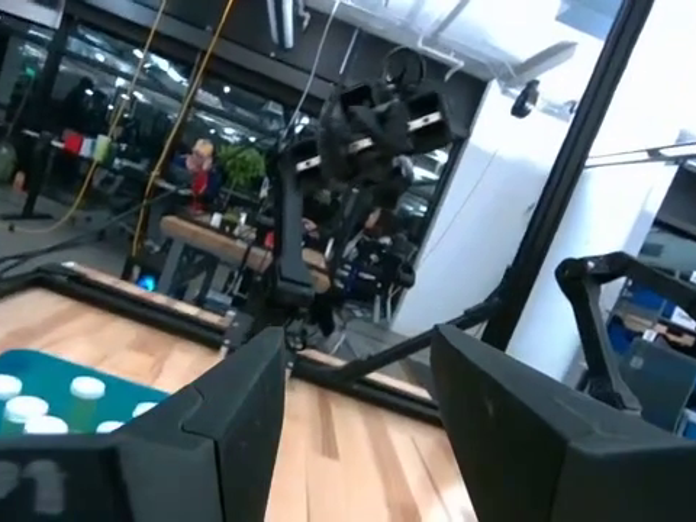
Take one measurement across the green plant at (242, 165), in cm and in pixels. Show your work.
Physical size ≈ 23.7 cm
Edge pixels: (242, 147), (242, 186)
Size in pixels = 186 - 147 = 39 px
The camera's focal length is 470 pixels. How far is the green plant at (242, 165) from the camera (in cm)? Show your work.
Depth = focal length × physical size / size in pixels = 470 × 23.7 / 39 = 285.6 cm
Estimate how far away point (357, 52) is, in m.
4.791
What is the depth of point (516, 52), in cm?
447.9
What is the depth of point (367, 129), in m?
0.510
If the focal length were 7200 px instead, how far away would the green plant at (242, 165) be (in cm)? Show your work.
Depth = focal length × physical size / size in pixels = 7200 × 23.7 / 39 = 4375.4 cm
